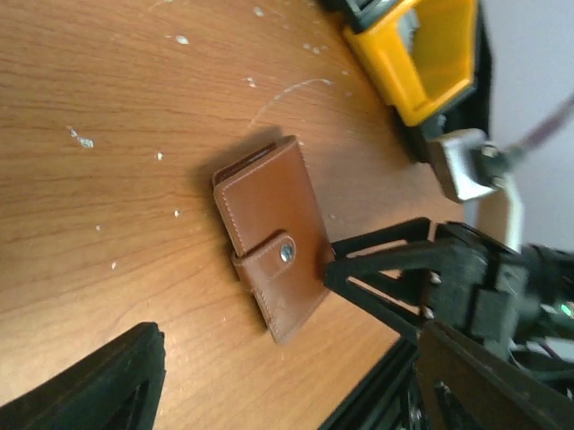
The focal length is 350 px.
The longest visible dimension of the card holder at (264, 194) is 4.3 in.
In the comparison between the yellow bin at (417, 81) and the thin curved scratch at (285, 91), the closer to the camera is the thin curved scratch.
